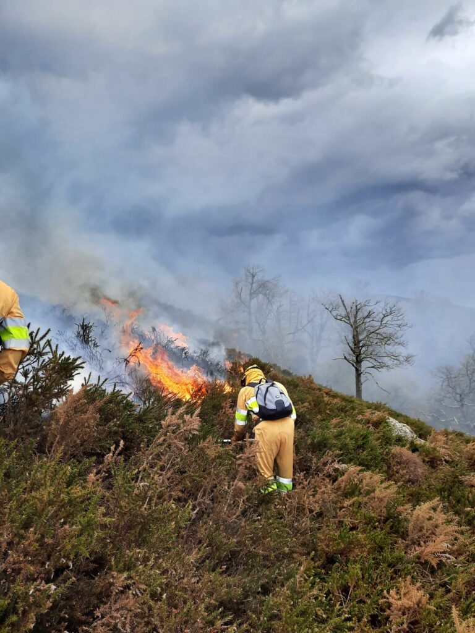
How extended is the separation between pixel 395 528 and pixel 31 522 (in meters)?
4.24

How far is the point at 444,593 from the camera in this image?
11.8 feet

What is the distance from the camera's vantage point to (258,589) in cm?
295

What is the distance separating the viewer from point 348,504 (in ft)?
14.5

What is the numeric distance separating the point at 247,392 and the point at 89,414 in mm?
2589

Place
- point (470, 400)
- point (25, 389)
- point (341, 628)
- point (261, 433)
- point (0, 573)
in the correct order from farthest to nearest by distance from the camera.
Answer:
point (470, 400), point (261, 433), point (25, 389), point (341, 628), point (0, 573)

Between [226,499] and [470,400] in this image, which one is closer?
[226,499]

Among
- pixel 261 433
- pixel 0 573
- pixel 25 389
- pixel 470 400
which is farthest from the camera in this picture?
pixel 470 400

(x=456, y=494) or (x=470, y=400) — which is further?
(x=470, y=400)

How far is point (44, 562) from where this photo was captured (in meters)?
2.11

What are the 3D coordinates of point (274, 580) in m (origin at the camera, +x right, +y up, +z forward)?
(0.35, -2.47, 3.24)

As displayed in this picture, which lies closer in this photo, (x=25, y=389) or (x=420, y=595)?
(x=420, y=595)

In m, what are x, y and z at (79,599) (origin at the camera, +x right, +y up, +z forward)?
(-0.99, -1.78, 2.17)

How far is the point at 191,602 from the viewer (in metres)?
2.31

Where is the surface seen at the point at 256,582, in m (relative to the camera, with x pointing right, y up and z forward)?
(0.16, -2.26, 2.95)

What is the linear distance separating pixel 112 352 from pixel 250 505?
55.2 ft

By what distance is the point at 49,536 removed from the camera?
209 cm

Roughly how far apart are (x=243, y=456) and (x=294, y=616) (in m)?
1.68

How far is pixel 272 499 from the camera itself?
13.9 feet

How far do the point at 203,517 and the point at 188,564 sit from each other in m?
0.76

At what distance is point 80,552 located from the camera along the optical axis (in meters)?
2.09

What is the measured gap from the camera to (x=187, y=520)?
3182mm

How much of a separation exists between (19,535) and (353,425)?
6.81 m
